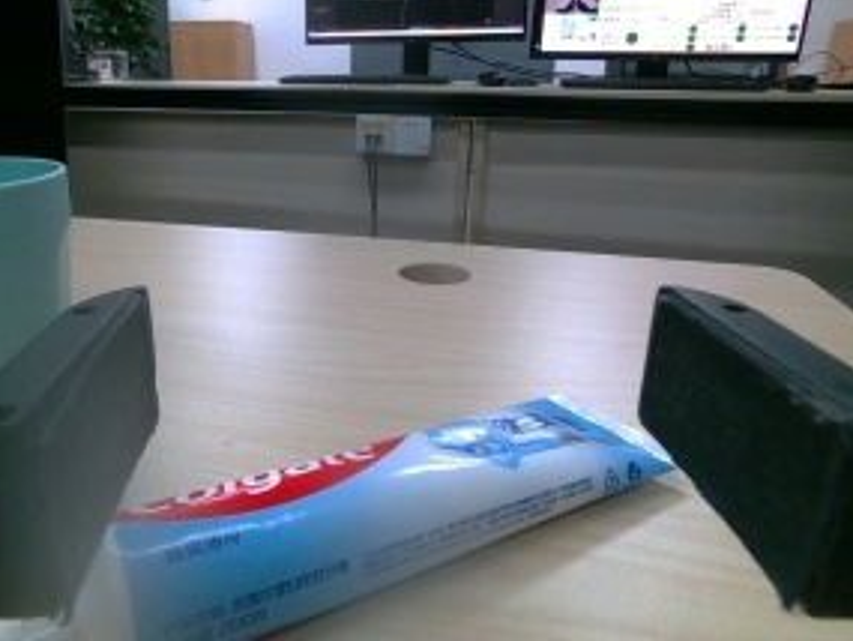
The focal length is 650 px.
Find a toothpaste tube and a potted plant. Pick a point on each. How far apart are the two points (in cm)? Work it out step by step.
Toothpaste tube: pixel (243, 555), depth ≈ 14.9 cm
Potted plant: pixel (118, 22), depth ≈ 229.4 cm
Offset across the image ≈ 124.6 cm
Depth offset = 229.4 − 14.9 = 214.5 cm
Distance = √(offset across the image² + depth offset²) = √(124.6² + 214.5²) = 248.1 cm
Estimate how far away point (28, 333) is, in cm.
22.3
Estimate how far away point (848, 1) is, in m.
2.818
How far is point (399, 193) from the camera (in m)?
1.514
